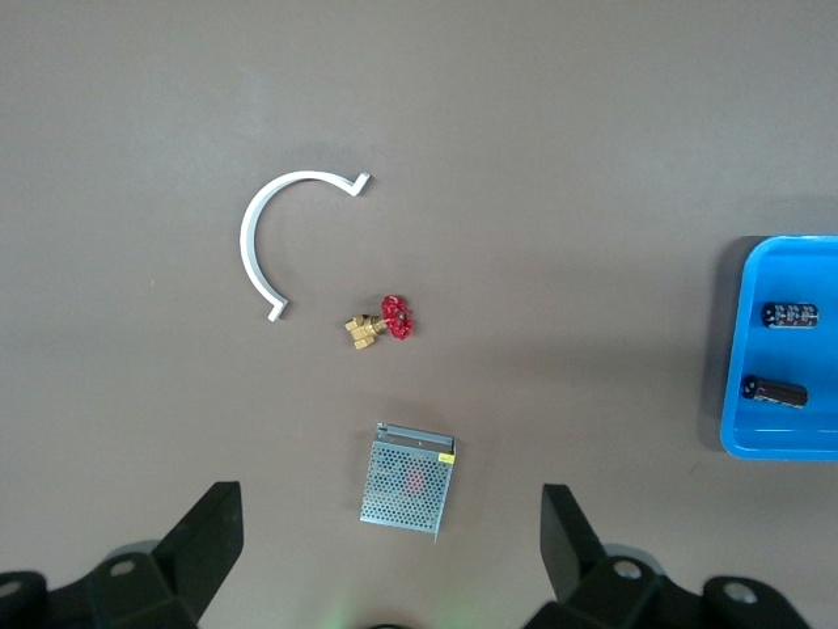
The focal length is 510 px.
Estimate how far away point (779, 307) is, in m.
0.565
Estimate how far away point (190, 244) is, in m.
0.594
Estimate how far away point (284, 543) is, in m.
0.678
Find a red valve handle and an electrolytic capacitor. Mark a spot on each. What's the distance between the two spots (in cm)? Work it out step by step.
Red valve handle: at (397, 317), depth: about 56.5 cm
Electrolytic capacitor: at (761, 389), depth: about 58.6 cm
Offset in the image plane: about 43.1 cm
Depth offset = 58.6 - 56.5 = 2.1 cm
Distance = sqrt(offset in the image plane^2 + depth offset^2) = sqrt(43.1^2 + 2.1^2) = 43.2 cm
